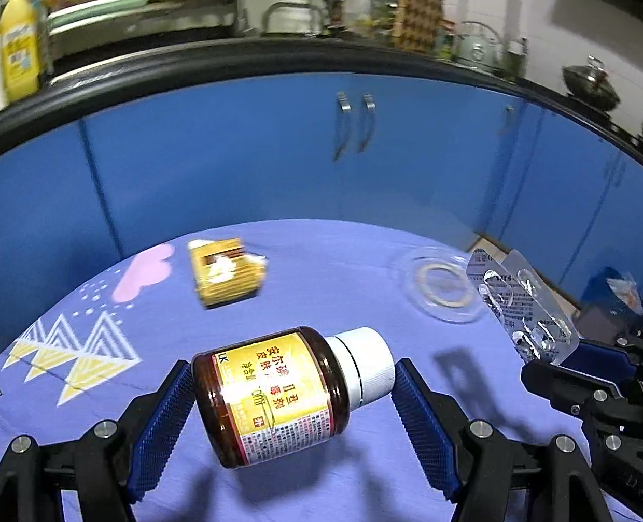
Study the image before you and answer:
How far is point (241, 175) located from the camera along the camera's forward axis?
0.41 meters

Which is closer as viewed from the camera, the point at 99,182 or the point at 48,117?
the point at 48,117

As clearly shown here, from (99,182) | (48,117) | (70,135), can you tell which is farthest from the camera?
(99,182)

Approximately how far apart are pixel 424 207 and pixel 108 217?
733 millimetres

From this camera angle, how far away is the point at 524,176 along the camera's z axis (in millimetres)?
1181

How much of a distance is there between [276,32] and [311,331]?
3.008 feet

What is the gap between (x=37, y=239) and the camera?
24.6 cm

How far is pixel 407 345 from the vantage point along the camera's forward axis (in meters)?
0.23

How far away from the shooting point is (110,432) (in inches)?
2.35

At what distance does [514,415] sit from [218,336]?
226mm

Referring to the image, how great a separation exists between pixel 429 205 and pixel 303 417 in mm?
830

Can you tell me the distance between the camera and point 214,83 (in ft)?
1.02

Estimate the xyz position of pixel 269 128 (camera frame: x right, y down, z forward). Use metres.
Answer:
(-0.065, -0.177, 0.394)

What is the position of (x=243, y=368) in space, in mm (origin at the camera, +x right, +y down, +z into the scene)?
(-23, 32, 89)

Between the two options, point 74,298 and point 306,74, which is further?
point 306,74

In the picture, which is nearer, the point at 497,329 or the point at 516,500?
the point at 516,500

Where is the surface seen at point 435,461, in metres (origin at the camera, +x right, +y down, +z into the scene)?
(0.032, 0.051, 0.068)

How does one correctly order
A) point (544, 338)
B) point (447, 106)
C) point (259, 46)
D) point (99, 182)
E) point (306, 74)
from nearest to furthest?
point (544, 338) < point (99, 182) < point (259, 46) < point (306, 74) < point (447, 106)

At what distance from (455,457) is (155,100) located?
1.212ft

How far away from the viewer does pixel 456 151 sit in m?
0.78

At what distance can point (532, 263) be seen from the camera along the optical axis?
50.99 inches

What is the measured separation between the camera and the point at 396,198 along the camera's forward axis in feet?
2.29

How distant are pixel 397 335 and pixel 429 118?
56.1 cm
